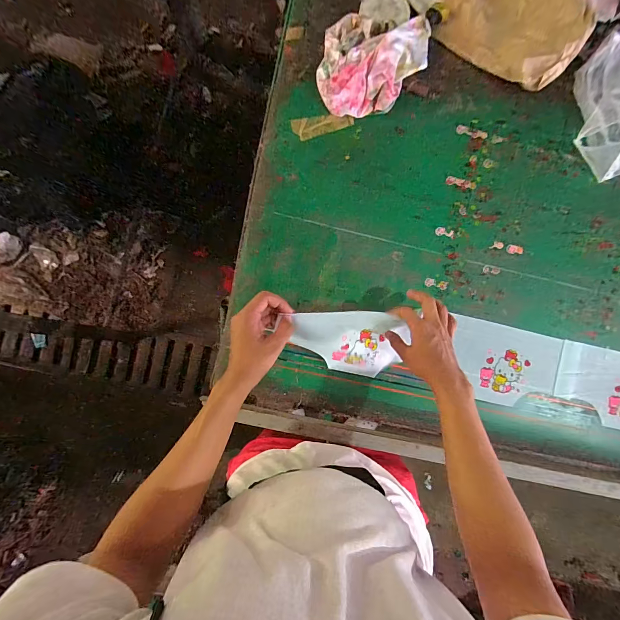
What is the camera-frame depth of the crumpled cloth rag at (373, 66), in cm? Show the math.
Edge pixels: (317, 68), (426, 67)
Real size across the view: about 20.1 cm
Size in the image = sqrt((426 - 317)^2 + (68 - 67)^2) = 109 px
Focal length: about 340 px
Distance = focal length * real size / size in the image = 340 * 20.1 / 109 = 62.7 cm
